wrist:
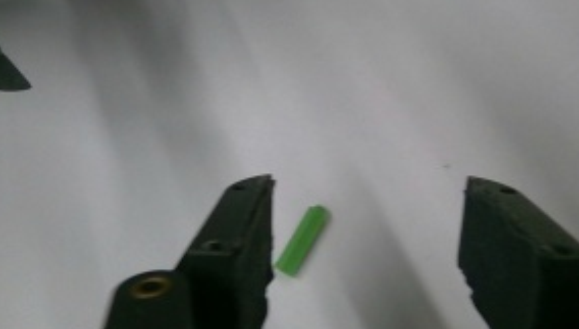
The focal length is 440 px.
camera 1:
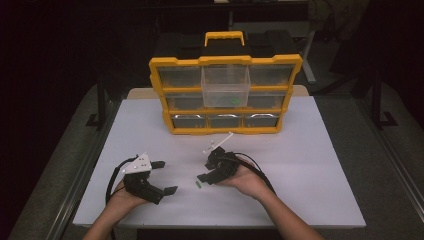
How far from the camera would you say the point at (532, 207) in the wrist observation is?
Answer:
About 0.079 m.
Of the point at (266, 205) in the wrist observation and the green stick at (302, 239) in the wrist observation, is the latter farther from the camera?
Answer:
Yes.
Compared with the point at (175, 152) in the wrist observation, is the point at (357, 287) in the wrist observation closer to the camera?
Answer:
Yes.
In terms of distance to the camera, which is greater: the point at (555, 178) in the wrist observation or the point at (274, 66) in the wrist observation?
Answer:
The point at (274, 66) in the wrist observation.
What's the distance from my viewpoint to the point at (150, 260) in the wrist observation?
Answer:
About 0.164 m.
